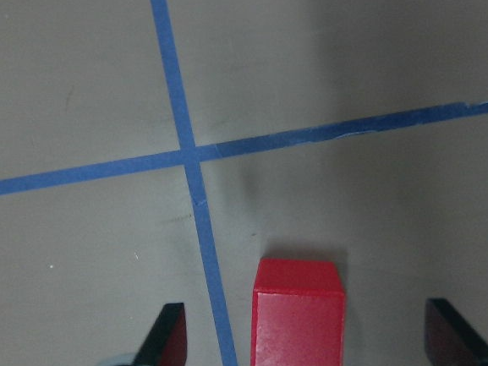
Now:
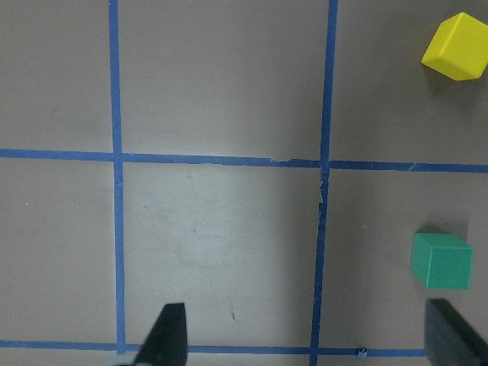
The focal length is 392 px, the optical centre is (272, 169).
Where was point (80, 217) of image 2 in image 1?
[145, 273]
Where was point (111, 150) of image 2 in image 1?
[176, 146]
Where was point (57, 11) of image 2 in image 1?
out of view
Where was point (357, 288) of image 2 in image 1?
out of view
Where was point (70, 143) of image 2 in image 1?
[106, 147]
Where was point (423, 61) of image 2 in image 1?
out of view
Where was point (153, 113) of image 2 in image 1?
[237, 64]
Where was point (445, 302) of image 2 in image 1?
on the gripper
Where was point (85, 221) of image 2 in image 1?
[154, 278]
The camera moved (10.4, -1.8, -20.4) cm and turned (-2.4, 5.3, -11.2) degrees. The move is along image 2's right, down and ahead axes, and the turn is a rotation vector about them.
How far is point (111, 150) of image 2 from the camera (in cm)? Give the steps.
In image 1: (176, 146)
Lens distortion: small
With the camera's turn undone = (176, 146) rotated by (2.4, -5.3, 11.2) degrees = (144, 106)
Disparity in y = 106 - 150 = -44 px
Pixels from centre = 106 - 169 = -63 px
Depth = (focal length * move down - pixels from centre * move ahead) / disparity = (392 * (-1.8) - (-63) * (-20.4)) / (-44) = (-705.6 - 1285.2) / (-44) = -1990.8 / (-44) = 45.2 cm
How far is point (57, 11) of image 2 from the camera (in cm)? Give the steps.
In image 1: out of view, so can't triangulate
Depth by eye: about 42.4 cm
